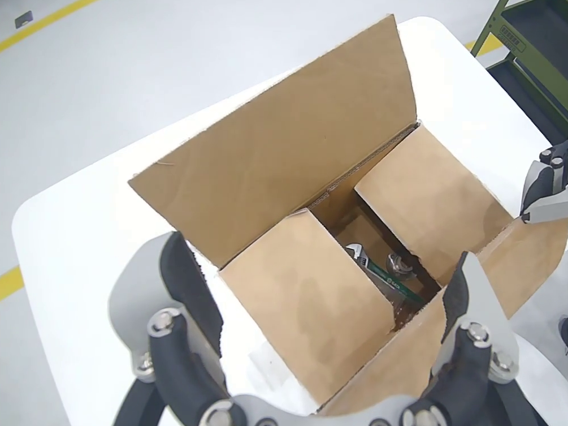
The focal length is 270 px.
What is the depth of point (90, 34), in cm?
133.9
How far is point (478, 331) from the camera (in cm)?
8.4
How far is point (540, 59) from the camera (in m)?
0.783
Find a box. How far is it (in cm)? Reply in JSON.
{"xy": [329, 160], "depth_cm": 30.0}
